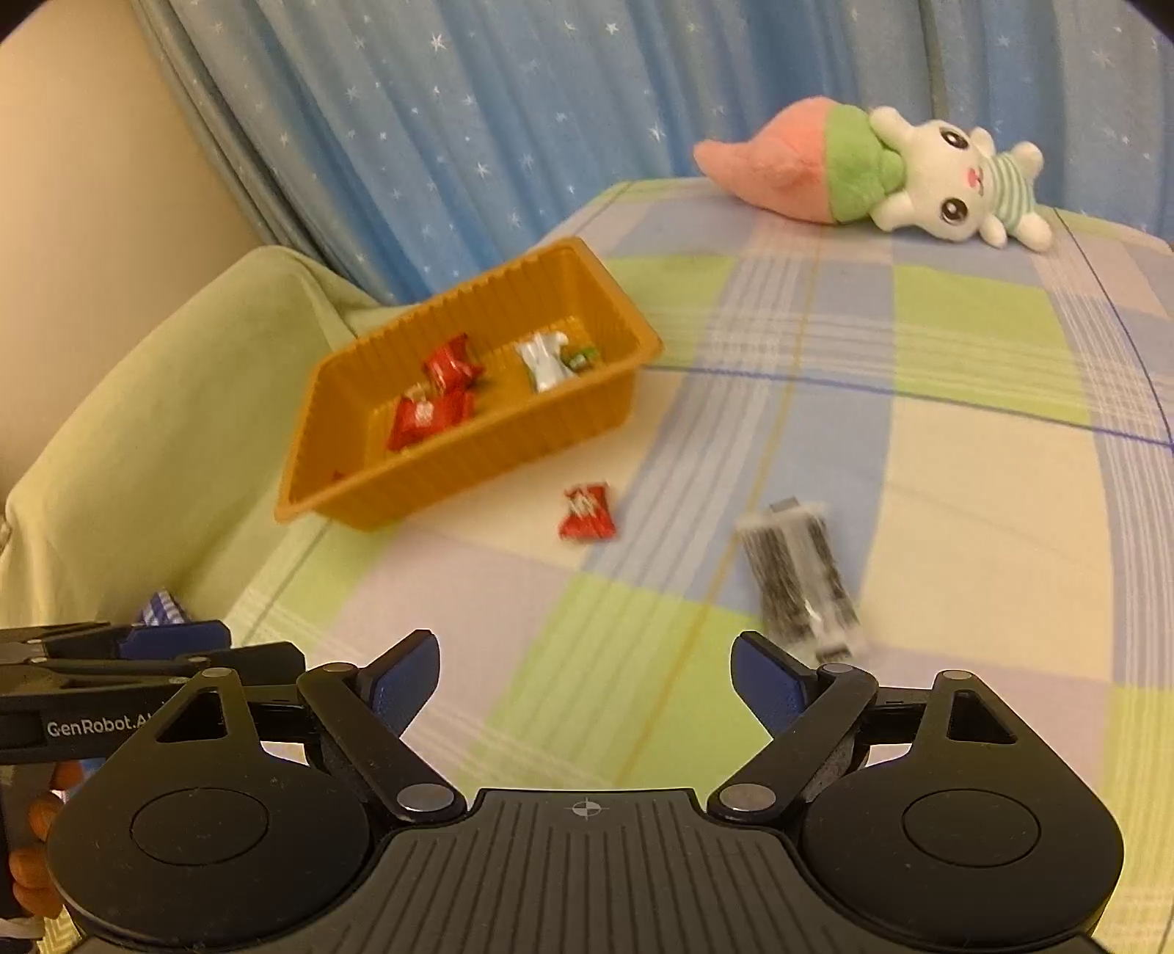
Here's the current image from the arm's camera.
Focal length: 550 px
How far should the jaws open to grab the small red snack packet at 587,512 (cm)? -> 2.7 cm.
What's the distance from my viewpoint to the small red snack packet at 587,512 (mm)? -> 309 mm.
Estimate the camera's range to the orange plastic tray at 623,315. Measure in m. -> 0.339 m.
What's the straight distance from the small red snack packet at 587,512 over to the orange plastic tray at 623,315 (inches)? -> 5.2 in.
